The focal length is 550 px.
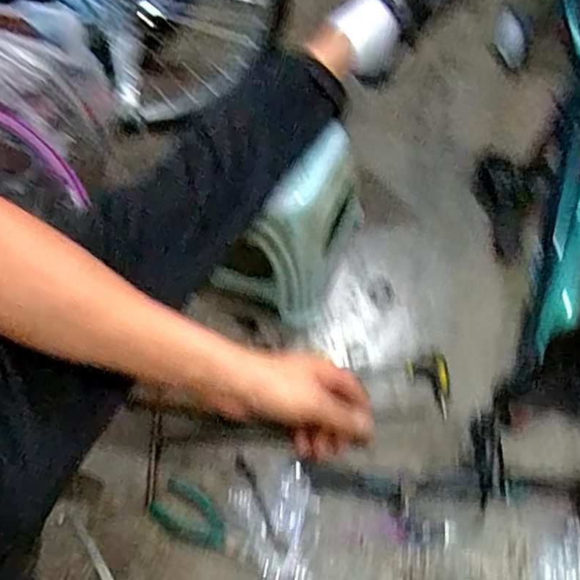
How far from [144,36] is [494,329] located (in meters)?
0.741

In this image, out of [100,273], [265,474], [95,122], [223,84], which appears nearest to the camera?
[100,273]

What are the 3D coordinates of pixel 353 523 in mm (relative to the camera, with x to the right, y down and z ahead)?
(86, 314, 726)

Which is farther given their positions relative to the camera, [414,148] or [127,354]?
[414,148]

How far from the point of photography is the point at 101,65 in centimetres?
84.7

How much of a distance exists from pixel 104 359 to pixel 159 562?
399 millimetres

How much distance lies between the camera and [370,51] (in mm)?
981

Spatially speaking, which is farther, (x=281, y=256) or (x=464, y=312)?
(x=464, y=312)

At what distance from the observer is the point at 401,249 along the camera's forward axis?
1015 mm

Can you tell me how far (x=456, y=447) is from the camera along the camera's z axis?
75.5 cm

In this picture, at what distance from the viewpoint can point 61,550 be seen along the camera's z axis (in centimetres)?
70.1

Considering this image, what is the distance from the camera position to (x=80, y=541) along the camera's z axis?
708 millimetres

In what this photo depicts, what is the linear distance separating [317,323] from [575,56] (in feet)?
2.760

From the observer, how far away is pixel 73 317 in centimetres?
42.0

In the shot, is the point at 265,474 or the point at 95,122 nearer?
the point at 265,474

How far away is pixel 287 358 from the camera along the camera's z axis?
0.478 metres

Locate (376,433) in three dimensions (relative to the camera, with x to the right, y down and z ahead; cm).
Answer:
(12.7, 21.0, 79.5)

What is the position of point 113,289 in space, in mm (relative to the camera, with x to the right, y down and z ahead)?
(-138, 0, 434)

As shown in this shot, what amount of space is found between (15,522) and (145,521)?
0.380 metres

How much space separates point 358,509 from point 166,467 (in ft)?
0.884

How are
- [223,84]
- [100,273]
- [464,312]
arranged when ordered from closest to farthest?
[100,273]
[464,312]
[223,84]

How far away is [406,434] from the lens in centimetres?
78.8

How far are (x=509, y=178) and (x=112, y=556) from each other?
0.874 metres
